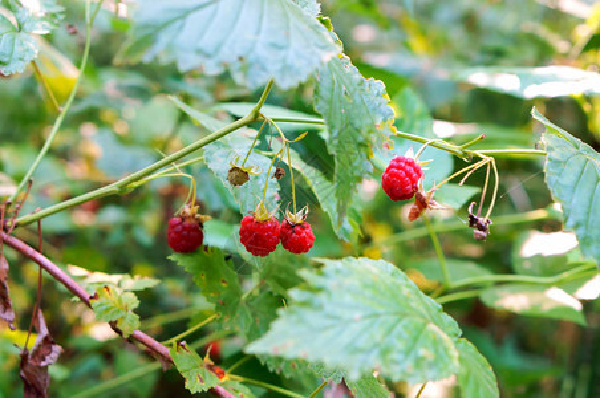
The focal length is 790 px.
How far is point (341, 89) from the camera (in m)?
0.25
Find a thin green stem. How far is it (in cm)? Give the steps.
Position in the image: (149, 169)
Endpoints: (19, 224), (271, 86)
Size in the image = sqrt((271 - 19)^2 + (224 - 86)^2) = 287 px
Real size: about 10.1 cm
Distance from the camera = focal length * real size / size in the image = 790 * 10.1 / 287 = 27.8 cm
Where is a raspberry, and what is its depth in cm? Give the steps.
Position in the image: (401, 178)
Endpoints: (392, 199), (410, 158)
Size in the image = sqrt((410 - 392)^2 + (199 - 158)^2) = 45 px
Real size: about 1.6 cm
Distance from the camera = focal length * real size / size in the image = 790 * 1.6 / 45 = 28.1 cm
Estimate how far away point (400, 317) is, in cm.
23.0
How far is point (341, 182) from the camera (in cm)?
24.3
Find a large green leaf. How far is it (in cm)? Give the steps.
Position in the image: (364, 324)
Endpoints: (282, 311), (454, 337)
Size in the image = sqrt((454 - 282)^2 + (337 - 311)^2) = 174 px
Real size: about 4.9 cm
Distance from the camera = focal length * real size / size in the image = 790 * 4.9 / 174 = 22.2 cm
